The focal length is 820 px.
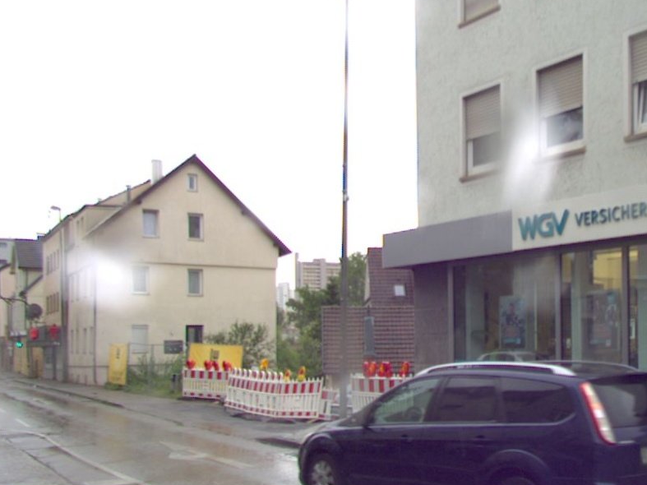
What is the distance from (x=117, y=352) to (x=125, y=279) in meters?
5.38

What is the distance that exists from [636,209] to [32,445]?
12.0 meters

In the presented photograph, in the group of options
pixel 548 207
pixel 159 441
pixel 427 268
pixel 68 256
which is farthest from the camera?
pixel 68 256

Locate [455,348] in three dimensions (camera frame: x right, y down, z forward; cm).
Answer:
(236, 182, 1445)

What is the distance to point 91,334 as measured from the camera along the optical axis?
4386cm

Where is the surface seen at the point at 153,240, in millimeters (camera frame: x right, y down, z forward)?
(-8591, -21, 43889)

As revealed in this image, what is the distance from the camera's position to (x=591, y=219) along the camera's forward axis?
11.6 meters

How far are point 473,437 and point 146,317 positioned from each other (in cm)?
3799

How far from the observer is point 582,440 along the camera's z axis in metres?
5.94

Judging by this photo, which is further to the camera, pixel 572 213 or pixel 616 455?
pixel 572 213

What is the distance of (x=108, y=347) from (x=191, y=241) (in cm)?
690

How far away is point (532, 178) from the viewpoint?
13578 mm

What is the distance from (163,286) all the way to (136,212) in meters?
3.82

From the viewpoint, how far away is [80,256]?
46461 millimetres

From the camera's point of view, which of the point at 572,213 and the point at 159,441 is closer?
the point at 572,213

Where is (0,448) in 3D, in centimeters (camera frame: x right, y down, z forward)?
(-593, 374, 1575)

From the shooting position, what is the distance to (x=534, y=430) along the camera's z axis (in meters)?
6.29

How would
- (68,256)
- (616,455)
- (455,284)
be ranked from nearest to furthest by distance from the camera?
1. (616,455)
2. (455,284)
3. (68,256)

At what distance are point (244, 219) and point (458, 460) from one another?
3954 centimetres

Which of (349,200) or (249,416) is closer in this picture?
(349,200)

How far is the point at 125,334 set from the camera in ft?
140

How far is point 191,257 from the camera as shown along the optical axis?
146 feet

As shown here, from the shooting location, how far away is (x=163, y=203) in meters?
44.2
